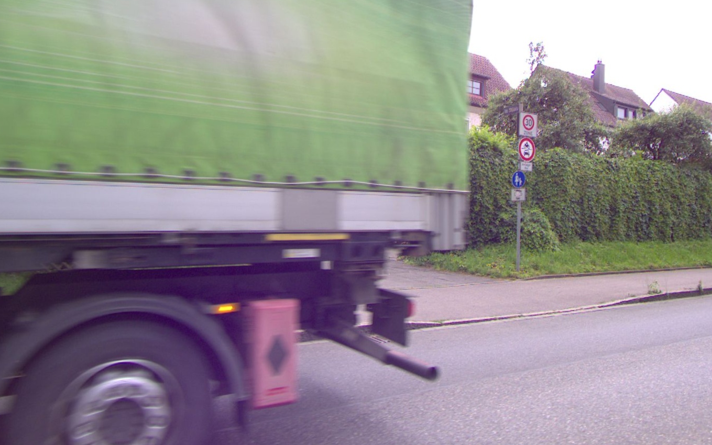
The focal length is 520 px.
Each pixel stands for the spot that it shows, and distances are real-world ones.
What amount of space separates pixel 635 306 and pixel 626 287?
1.93m

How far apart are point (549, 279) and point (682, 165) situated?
12400mm

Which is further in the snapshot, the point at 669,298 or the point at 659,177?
the point at 659,177

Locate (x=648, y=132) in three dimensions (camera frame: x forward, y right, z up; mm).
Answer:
(20997, 11993, 3556)

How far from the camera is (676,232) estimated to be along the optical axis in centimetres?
1958

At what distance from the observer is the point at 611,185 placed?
17.8 metres

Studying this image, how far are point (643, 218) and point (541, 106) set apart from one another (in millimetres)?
5363

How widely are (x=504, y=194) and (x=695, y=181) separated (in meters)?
20.8

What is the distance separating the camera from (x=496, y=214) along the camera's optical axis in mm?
3862

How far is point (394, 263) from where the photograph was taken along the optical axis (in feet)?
13.4

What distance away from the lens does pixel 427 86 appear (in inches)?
137

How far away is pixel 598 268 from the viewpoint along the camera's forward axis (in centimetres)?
1410

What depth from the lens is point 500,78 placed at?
3.88m

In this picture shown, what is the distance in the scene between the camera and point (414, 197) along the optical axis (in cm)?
348

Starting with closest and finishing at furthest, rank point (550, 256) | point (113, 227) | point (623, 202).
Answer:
point (113, 227) → point (550, 256) → point (623, 202)

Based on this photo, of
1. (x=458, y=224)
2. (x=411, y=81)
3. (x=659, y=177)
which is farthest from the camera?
(x=659, y=177)

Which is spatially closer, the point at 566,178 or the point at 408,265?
the point at 408,265

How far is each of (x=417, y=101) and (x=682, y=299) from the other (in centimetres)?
972

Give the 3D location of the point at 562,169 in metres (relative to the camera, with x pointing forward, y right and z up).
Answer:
(16.35, 6.59, 1.63)

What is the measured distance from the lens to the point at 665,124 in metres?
20.4

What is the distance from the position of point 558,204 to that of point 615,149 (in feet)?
19.0

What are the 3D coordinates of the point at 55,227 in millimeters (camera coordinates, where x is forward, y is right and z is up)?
(2327, -1352, -20)

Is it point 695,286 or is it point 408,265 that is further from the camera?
point 695,286
